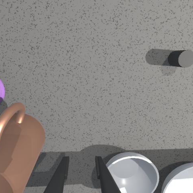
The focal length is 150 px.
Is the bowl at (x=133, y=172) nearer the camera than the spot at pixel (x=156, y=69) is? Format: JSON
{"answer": false}
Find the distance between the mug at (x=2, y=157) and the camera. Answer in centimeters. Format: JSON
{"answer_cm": 14.1}
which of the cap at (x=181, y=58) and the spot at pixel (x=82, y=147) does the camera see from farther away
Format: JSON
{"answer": "spot at pixel (x=82, y=147)"}
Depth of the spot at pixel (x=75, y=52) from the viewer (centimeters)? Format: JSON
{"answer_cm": 21.6}
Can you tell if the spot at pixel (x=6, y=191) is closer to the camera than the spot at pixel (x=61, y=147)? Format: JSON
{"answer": true}
